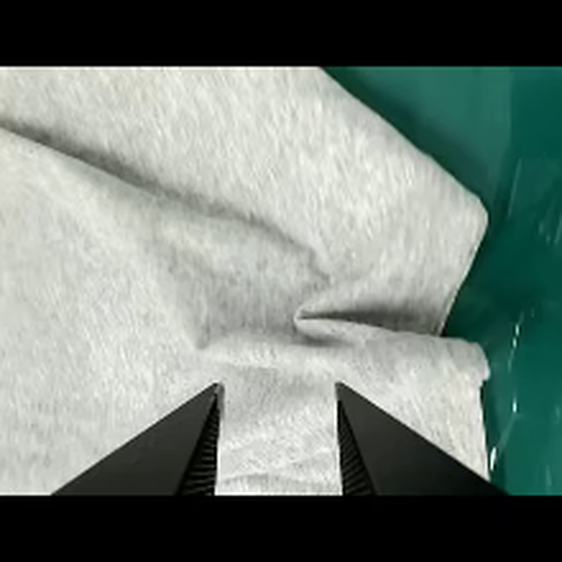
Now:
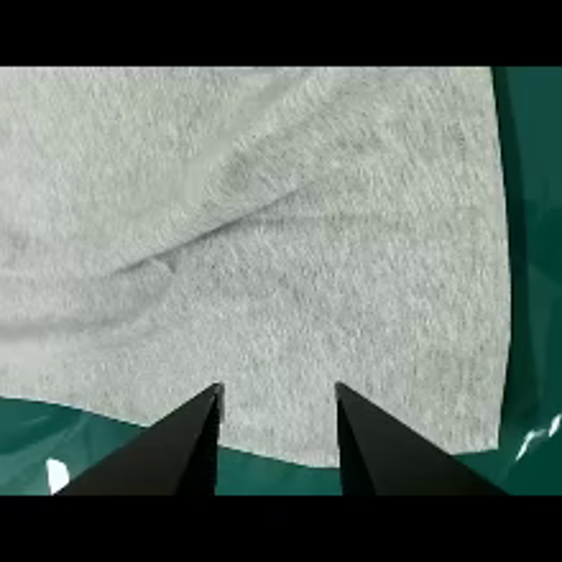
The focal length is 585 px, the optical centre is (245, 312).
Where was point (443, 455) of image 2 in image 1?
on the gripper
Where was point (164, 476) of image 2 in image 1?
on the gripper
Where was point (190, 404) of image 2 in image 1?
on the gripper
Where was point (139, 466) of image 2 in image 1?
on the gripper
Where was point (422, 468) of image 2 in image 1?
on the gripper
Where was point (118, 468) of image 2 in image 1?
on the gripper
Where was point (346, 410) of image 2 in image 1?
on the gripper
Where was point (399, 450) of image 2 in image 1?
on the gripper
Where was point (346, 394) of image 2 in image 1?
on the gripper
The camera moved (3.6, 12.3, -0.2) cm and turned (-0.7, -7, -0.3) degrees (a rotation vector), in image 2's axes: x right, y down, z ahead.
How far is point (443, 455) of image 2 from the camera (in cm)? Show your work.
Same point in image 1: it moves with the camera, so can't triangulate
Depth ≈ 11.7 cm
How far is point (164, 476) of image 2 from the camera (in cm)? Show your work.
Same point in image 1: it moves with the camera, so can't triangulate
Depth ≈ 11.3 cm
